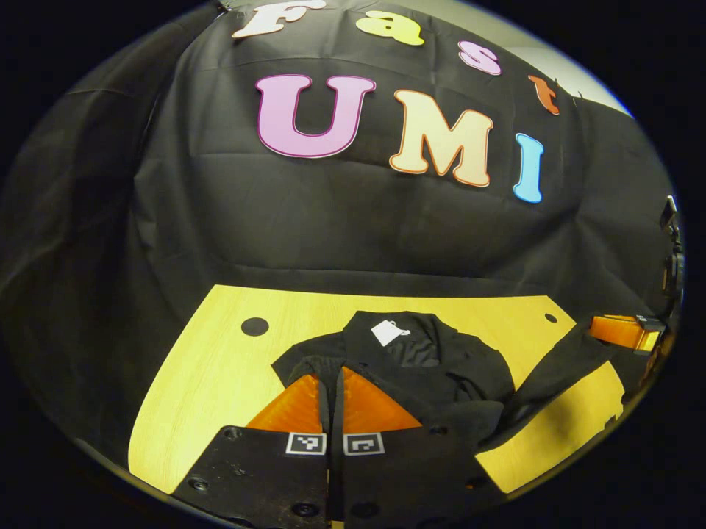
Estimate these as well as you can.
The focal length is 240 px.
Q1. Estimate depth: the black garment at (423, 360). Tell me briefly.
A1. 0.345 meters from the camera.

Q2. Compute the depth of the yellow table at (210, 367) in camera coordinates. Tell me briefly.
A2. Approximately 0.266 meters.

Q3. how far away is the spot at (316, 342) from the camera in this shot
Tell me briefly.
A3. Somewhere near 0.355 meters.

